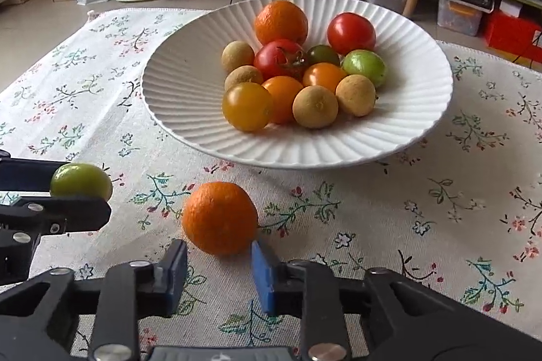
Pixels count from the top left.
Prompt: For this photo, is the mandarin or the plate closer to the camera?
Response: mandarin

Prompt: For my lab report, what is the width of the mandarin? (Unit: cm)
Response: 3.7

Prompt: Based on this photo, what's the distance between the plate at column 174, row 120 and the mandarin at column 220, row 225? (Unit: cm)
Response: 6.9

